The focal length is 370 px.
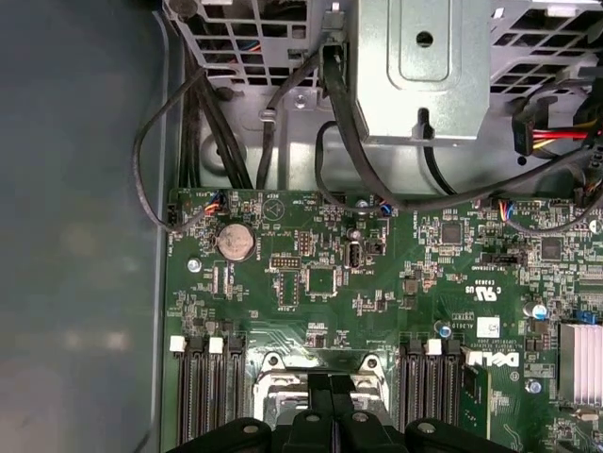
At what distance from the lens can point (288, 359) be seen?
0.691 ft

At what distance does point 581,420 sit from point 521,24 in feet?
0.700

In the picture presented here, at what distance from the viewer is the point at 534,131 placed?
0.578ft

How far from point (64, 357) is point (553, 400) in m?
0.247

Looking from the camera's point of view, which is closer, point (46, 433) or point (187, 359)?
point (46, 433)

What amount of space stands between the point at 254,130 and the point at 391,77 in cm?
11.7

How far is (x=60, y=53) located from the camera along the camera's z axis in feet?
0.395

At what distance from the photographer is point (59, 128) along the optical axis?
12.1cm

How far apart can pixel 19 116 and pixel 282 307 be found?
14.9cm

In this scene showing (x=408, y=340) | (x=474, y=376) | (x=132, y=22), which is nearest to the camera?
(x=132, y=22)

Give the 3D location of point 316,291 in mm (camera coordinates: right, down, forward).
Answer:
(8, 34, 212)

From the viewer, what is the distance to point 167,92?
0.672 feet

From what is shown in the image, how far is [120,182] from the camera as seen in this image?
0.532 ft

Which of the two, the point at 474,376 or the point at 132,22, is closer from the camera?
the point at 132,22

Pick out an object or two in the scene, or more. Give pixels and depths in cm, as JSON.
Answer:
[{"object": "green motherboard", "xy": [329, 283], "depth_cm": 21.2}, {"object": "grey drive cage", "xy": [424, 66], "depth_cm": 13.2}]

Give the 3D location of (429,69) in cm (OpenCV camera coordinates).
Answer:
(4.6, -5.8, 13.2)

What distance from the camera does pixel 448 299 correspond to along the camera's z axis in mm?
212

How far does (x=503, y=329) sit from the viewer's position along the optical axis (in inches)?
8.35
